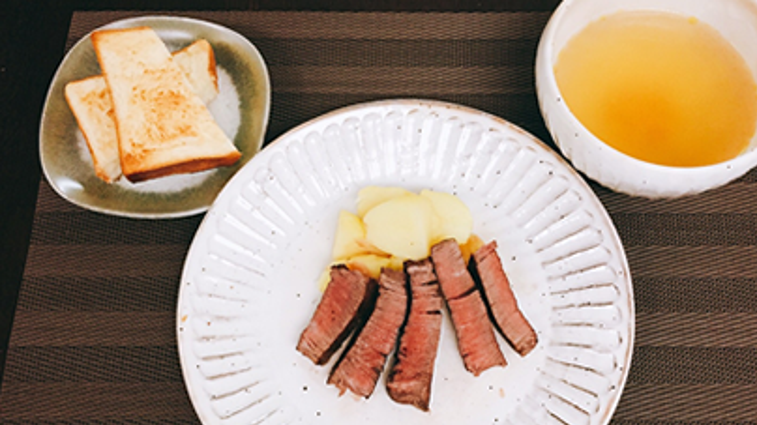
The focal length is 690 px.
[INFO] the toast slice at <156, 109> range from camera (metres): 0.373
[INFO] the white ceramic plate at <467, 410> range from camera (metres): 0.337
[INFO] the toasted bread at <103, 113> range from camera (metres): 0.380
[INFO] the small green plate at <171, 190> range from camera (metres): 0.375
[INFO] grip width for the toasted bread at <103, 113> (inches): 2.2
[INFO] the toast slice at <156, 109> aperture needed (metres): 0.048
